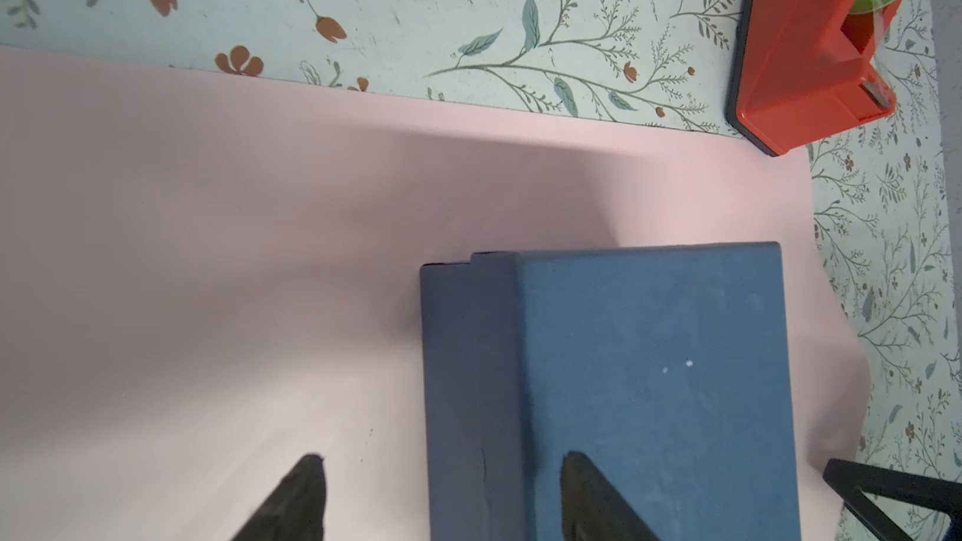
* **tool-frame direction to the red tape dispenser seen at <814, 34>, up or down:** up
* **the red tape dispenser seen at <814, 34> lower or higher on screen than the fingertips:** higher
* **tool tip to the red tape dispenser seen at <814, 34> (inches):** 12.4
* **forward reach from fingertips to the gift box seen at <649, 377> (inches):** 1.3
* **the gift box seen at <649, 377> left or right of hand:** right
